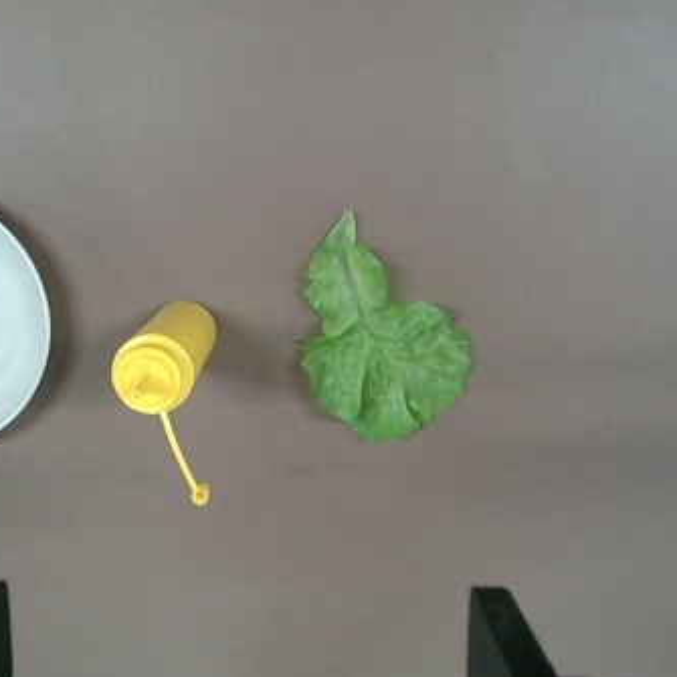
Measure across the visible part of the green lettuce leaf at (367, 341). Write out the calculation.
Real size ≈ 14.0 cm
Edge pixels: (307, 279), (436, 413)
Size in the image = sqrt((436 - 307)^2 + (413 - 279)^2) = 186 px
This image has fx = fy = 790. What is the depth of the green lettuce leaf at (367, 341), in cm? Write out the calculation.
Distance = focal length * real size / size in the image = 790 * 14.0 / 186 = 59.5 cm
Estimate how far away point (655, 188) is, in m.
0.565
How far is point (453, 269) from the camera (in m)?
0.579
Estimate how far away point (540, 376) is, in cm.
59.3
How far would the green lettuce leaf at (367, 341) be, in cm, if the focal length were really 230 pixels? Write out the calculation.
Distance = focal length * real size / size in the image = 230 * 14.0 / 186 = 17.3 cm
